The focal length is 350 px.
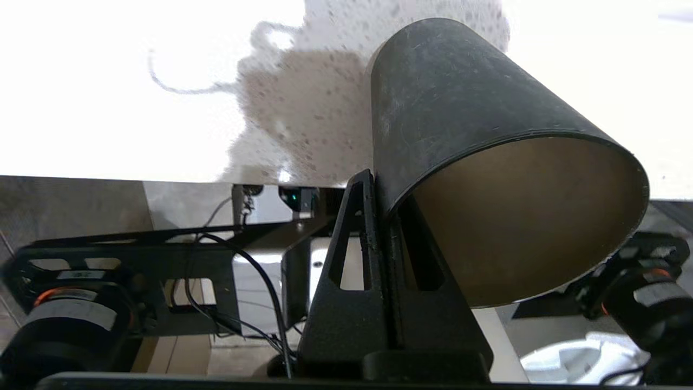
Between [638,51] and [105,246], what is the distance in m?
0.484

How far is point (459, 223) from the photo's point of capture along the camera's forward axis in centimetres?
15.8

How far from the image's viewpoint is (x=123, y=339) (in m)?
0.371

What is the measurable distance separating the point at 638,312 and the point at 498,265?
0.436 meters

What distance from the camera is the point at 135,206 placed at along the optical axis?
47.70 inches

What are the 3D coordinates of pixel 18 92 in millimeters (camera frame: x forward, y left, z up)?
(195, 183, 59)

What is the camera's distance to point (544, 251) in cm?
13.8

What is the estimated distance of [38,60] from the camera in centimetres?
18.6

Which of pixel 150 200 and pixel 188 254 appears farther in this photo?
pixel 150 200

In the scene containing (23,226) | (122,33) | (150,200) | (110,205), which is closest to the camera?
(122,33)

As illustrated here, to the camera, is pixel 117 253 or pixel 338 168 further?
pixel 117 253

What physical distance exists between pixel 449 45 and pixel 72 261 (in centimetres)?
41.4

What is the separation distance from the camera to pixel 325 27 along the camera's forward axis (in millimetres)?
195

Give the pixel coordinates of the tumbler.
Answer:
(460, 103)

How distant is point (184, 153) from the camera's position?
0.227m

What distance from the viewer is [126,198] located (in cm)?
115.0

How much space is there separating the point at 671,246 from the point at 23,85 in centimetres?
67.2

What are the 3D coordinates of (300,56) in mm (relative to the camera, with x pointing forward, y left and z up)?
(202, 27, 82)
